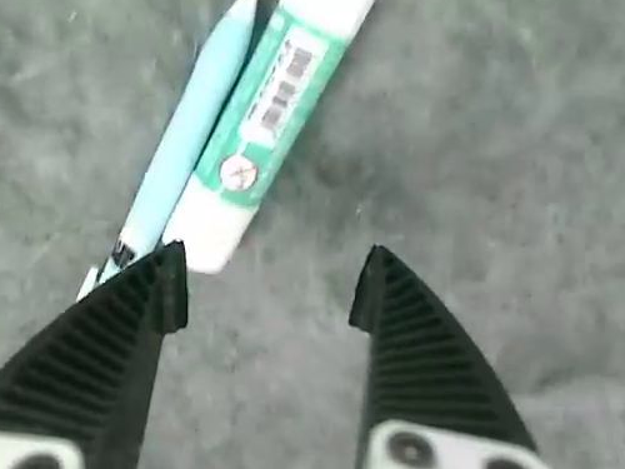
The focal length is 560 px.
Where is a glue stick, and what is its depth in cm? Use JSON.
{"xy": [320, 13], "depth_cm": 13.0}
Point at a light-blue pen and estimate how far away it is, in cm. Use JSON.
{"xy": [218, 66], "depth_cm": 14.0}
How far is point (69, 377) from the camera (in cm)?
8.9
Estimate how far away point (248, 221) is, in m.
0.149
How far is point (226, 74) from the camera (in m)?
0.141
